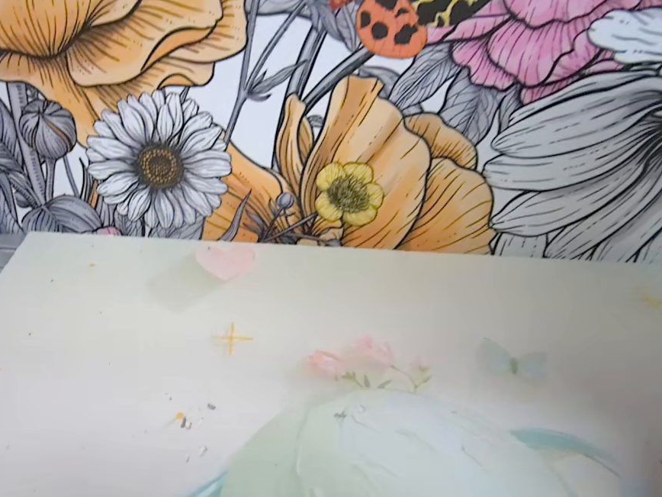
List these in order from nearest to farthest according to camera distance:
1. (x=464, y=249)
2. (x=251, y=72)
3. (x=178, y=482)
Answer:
(x=178, y=482), (x=251, y=72), (x=464, y=249)

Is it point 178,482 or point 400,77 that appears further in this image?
point 400,77

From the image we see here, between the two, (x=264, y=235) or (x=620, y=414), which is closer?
(x=620, y=414)

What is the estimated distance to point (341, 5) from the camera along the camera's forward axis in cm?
38.9

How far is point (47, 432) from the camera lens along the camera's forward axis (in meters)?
0.263

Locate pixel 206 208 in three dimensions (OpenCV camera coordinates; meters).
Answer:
(-0.114, -0.034, 0.453)

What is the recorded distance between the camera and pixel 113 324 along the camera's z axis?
0.344 meters

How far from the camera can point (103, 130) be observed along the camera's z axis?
0.409 m

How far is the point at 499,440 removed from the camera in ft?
1.010

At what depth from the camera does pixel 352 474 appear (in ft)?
0.891

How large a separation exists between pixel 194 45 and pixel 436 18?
172mm

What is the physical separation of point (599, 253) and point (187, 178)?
0.362 m

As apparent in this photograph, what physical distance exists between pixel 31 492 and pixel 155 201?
0.265m

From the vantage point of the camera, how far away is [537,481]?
0.948ft

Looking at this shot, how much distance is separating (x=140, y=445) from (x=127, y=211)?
238 mm

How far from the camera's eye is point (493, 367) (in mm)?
364

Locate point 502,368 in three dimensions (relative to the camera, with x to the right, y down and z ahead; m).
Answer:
(0.109, 0.076, 0.365)

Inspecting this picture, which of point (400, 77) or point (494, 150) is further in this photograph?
point (494, 150)

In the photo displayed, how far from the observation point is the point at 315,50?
399 millimetres

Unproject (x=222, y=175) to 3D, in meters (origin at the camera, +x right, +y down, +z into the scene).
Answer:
(-0.096, -0.058, 0.440)

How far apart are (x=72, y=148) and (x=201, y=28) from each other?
143mm

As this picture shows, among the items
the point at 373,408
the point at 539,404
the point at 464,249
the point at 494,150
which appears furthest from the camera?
the point at 464,249

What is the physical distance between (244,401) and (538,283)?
0.861ft
